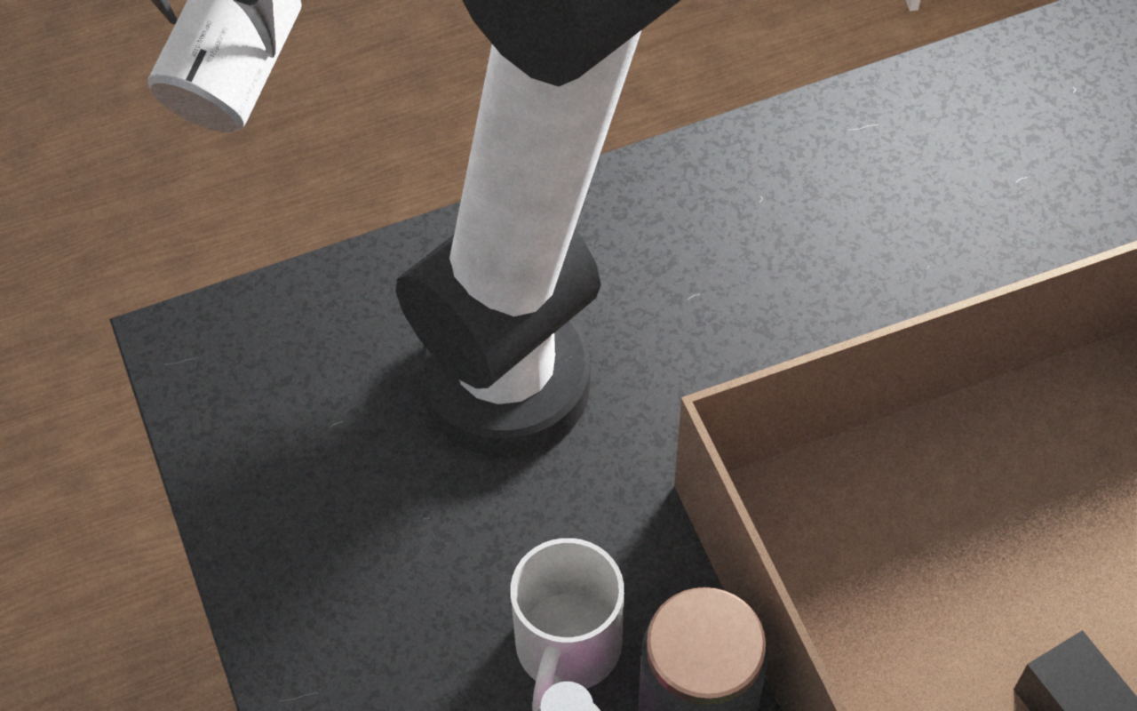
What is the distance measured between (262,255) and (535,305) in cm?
145.5

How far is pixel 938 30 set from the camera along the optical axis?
8.859 ft

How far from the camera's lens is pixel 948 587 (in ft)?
3.78

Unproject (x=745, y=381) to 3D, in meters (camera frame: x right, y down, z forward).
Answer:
(0.115, 0.017, 1.105)

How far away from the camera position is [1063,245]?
1.31 m

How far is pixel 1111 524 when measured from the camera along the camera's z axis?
1176mm

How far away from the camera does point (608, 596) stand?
1.12m

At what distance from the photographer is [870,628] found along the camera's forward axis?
1137 mm

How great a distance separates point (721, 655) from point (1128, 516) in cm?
34.7

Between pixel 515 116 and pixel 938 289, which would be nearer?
pixel 515 116

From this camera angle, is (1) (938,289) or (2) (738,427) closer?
(2) (738,427)

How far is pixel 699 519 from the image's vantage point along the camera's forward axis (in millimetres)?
1159

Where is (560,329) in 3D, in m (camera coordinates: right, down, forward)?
(-0.005, -0.019, 1.231)

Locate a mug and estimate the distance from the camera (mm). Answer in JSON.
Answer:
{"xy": [567, 606], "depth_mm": 1147}

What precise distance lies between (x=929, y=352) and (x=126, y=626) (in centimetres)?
133.4

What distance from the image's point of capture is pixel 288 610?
3.783ft

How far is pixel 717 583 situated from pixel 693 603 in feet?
0.44

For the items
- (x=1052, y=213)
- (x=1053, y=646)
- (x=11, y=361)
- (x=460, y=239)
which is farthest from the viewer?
(x=11, y=361)
